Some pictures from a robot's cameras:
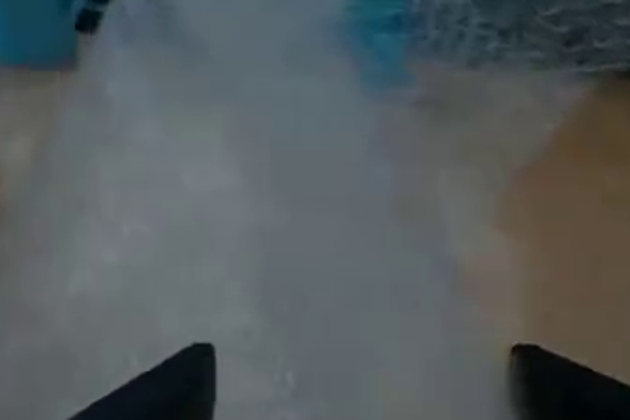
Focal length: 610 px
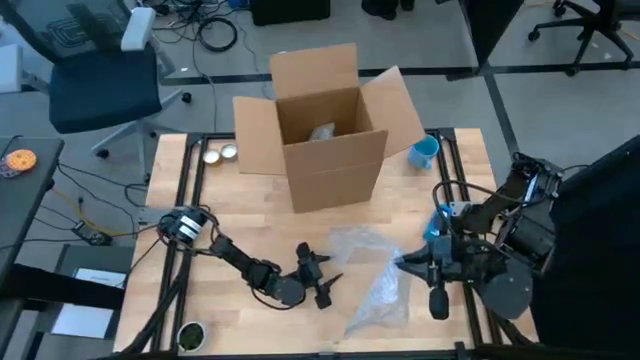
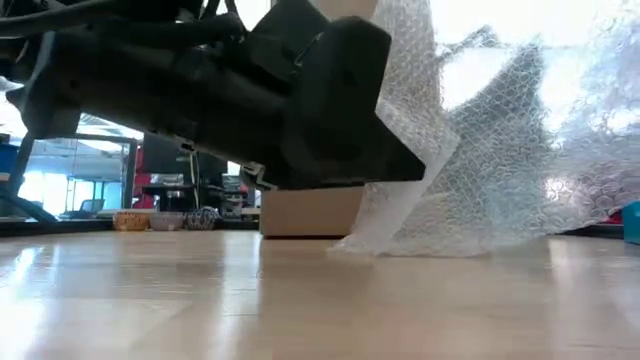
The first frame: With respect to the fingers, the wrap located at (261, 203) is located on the left.
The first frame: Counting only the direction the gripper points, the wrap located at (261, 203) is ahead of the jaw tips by 178 mm.
